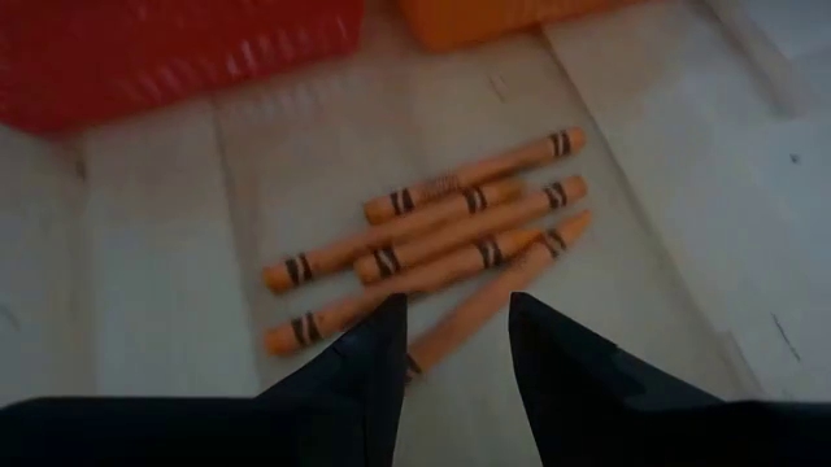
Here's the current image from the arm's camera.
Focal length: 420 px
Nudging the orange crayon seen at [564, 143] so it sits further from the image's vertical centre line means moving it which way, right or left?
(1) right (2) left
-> (1)
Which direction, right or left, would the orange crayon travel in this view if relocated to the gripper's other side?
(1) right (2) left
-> (2)
